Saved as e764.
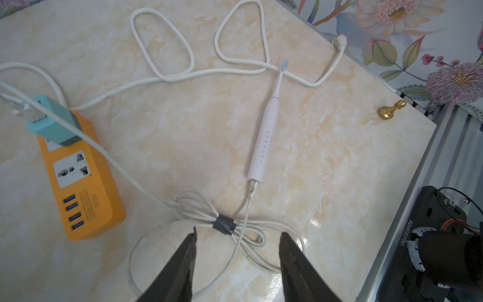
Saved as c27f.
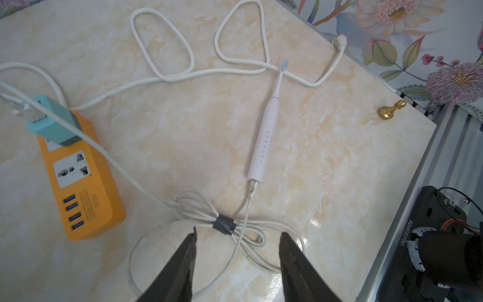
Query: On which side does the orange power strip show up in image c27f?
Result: left
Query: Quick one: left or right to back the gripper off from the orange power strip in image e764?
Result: right
